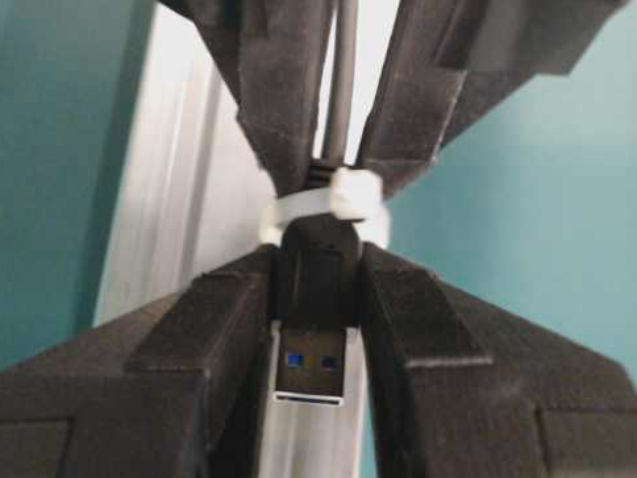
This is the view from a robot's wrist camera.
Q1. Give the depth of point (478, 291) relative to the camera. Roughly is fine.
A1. Approximately 8 inches.

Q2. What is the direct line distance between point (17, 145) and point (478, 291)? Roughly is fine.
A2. Approximately 5 inches.

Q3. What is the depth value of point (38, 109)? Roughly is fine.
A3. Approximately 9 inches.

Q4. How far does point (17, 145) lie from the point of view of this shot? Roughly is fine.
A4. Approximately 8 inches.

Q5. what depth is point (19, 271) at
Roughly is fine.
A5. Approximately 8 inches.

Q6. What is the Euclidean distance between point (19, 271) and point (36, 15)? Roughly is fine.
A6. Approximately 3 inches.

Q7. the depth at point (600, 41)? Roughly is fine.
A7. Approximately 9 inches.

